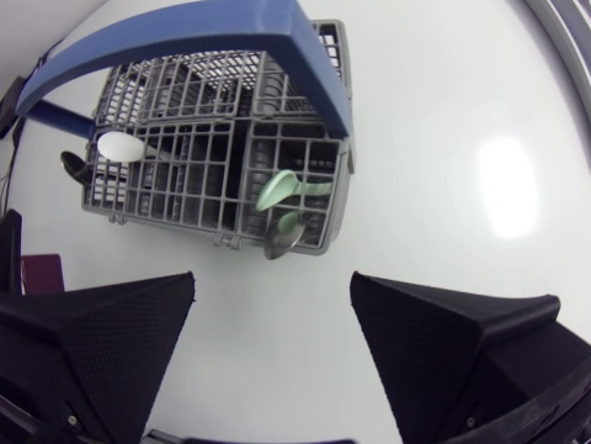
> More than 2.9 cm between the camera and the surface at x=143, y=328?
yes
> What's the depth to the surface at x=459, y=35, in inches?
Approximately 9.0 in.
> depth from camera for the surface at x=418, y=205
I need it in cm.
Roughly 24.6 cm.
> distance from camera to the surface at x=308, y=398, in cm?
Close to 26.6 cm.
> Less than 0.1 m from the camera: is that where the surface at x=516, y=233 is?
no
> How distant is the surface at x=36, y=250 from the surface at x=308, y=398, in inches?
Best guess: 23.5 in.
